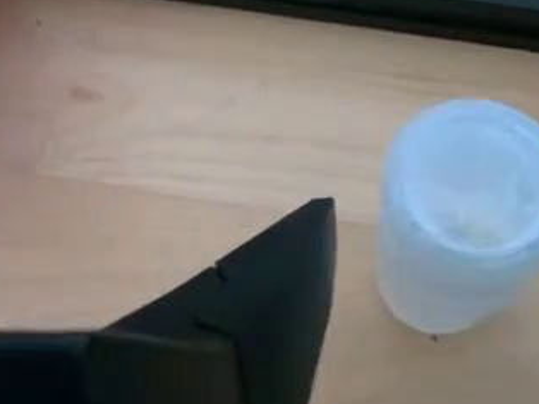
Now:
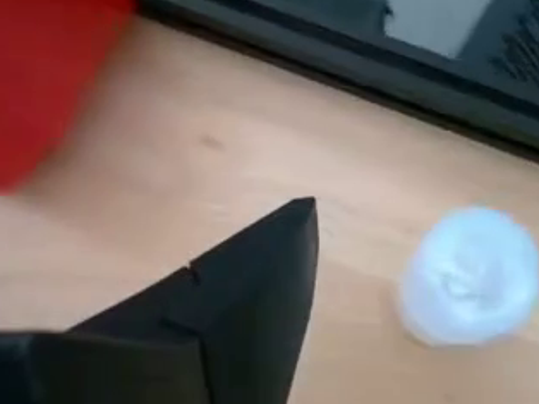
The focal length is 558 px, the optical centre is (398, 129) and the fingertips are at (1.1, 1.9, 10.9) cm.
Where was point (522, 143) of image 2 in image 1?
[469, 21]
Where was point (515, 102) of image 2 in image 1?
out of view
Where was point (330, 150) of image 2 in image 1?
[241, 78]
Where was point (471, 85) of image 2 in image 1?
out of view
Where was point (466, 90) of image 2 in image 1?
out of view
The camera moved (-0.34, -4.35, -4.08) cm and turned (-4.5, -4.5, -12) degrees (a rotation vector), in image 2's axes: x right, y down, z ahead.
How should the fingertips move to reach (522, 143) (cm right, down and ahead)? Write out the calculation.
Same point in image 1: (469, 21)
Lens distortion: small
With the camera's turn undone = (469, 21) rotated by (4.5, 4.5, 12) degrees = (542, -4)
Disparity in y = -4 - 143 = -147 px
Pixels from centre = -4 - 129 = -133 px
Depth = (focal length * move down - pixels from centre * move ahead) / disparity = (558 * (-4.35) - (-133) * (-4.08)) / (-147) = (-2427.3 - 542.64) / (-147) = -2969.94 / (-147) = 20.2 cm
Right of the camera = (x - centre x) * depth / focal length = (522 - 398) * 20.2 / 558 = 4.5 cm
Down from the camera = (y - centre y) * depth / focal length = (143 - 129) * 20.2 / 558 = 0.5 cm
From the fingertips = (right, down, depth) - fingertips = (4.5, 0.5, 20.2) - (1.1, 1.9, 10.9) = (3.4, -1.4, 9.3) cm
Between the fingers? no
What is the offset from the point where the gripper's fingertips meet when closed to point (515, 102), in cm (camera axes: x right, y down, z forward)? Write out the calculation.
Same point in image 1: out of view, so can't triangulate
Depth by eye ~ 19.7 cm
Right of the camera = (x - centre x) * depth / focal length = (515 - 398) * 19.7 / 558 = 4.1 cm
Down from the camera = (y - centre y) * depth / focal length = (102 - 129) * 19.7 / 558 = -1.0 cm
From the fingertips = (right, down, depth) - fingertips = (4.1, -1.0, 19.7) - (1.1, 1.9, 10.9) = (3.0, -2.9, 8.8) cm
Between the fingers? no
